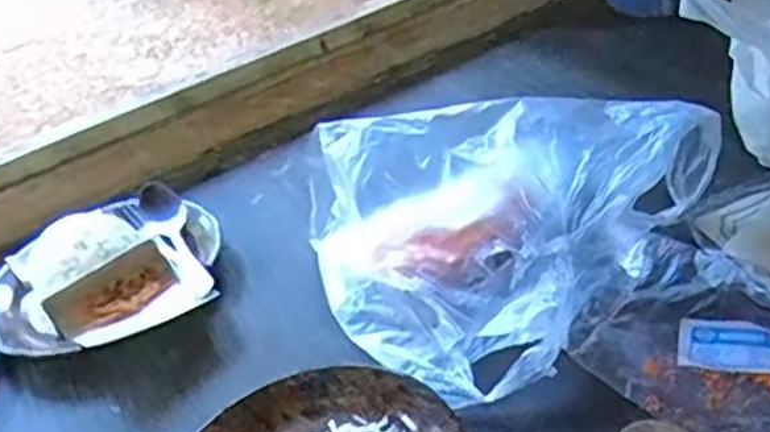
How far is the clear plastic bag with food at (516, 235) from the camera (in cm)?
63.4
